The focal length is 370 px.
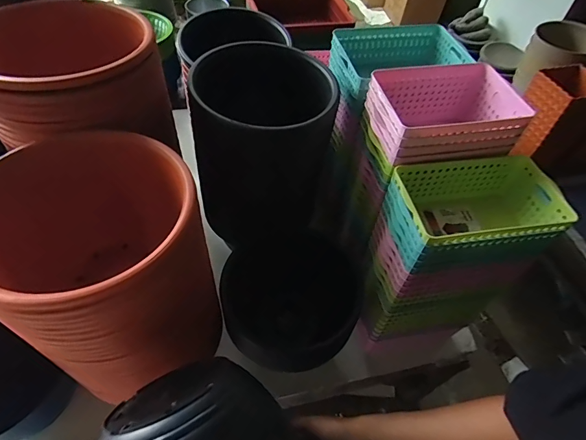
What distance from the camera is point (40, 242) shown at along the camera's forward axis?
1.960 feet

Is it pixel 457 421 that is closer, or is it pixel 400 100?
pixel 457 421

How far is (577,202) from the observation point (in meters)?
1.29

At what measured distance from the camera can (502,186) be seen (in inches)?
29.15

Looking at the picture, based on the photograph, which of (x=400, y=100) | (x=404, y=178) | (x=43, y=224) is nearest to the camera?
(x=43, y=224)

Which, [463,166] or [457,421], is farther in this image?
[463,166]

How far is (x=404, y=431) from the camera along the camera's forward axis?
0.48 meters

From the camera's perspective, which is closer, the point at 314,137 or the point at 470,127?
the point at 470,127

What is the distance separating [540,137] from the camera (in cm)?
127.8

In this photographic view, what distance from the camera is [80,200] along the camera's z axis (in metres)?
0.63

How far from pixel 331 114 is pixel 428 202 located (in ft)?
0.90

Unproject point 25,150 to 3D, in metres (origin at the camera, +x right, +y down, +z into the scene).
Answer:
(-0.410, -0.107, 0.564)

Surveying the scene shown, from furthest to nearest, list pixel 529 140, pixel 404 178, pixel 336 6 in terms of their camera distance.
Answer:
pixel 336 6, pixel 529 140, pixel 404 178

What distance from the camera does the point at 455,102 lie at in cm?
78.5

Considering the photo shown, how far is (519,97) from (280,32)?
635 mm

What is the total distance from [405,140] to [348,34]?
0.40 metres

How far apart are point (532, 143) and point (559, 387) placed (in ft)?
2.90

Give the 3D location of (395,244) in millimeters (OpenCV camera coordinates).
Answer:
(192, 47, 691)

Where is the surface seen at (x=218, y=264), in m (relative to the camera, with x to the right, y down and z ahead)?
(-0.230, 0.137, 1.136)

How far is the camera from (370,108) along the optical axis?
735 millimetres

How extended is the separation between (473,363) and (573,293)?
0.45m

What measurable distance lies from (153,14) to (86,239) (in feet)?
3.81

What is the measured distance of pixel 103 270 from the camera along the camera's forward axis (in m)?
0.66
